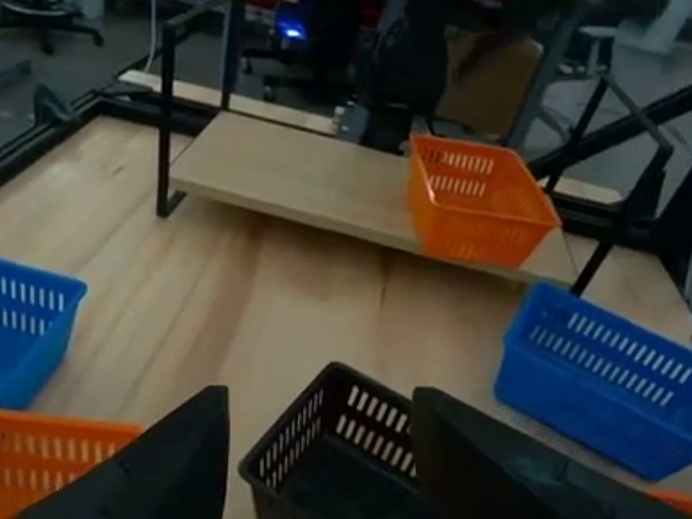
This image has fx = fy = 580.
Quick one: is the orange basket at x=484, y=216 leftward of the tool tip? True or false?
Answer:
false
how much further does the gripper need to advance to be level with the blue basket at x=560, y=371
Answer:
27.7cm
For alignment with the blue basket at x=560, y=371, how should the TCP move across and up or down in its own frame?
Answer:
19.2cm to the right / 12.1cm down
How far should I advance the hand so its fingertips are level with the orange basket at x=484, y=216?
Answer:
40.3cm
